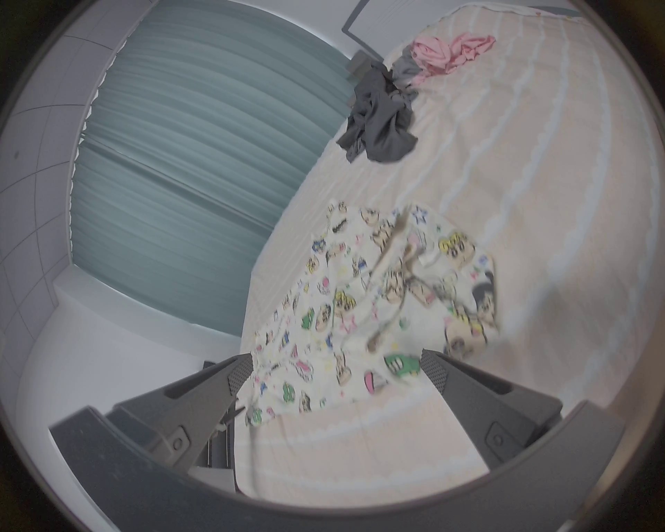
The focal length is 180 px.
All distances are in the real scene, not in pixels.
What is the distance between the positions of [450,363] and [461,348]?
0.073 metres

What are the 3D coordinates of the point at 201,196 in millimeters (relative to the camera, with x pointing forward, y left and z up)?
(1275, 1131, 599)

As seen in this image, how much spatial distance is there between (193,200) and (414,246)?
177.8 centimetres

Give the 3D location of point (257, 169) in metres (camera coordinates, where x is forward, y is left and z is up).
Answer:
(1.313, 0.627, 0.797)

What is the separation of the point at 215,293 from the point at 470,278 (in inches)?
89.31

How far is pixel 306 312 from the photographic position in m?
0.374

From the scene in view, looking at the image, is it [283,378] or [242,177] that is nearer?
[283,378]

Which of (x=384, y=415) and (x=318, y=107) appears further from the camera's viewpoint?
(x=318, y=107)

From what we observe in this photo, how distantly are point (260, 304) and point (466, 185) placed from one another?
0.823m

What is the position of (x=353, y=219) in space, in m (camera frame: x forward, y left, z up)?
(0.337, -0.040, 0.089)

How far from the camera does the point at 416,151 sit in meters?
0.285

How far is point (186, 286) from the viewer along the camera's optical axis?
1660 mm

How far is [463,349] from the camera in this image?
0.372 feet

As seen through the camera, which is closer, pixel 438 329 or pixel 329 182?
pixel 438 329

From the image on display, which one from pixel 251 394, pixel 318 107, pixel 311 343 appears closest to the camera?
pixel 311 343

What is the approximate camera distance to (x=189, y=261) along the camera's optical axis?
154.5 cm

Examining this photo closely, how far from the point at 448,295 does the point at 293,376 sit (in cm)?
30.9

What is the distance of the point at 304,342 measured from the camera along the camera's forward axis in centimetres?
32.7

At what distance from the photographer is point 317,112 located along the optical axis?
119.3 centimetres

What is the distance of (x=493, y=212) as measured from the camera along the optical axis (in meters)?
0.144

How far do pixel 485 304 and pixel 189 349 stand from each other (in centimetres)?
262.5

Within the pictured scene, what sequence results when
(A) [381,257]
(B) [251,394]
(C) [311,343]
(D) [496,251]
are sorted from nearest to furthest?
1. (D) [496,251]
2. (A) [381,257]
3. (C) [311,343]
4. (B) [251,394]

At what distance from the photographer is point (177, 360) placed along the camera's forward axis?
151.7 cm
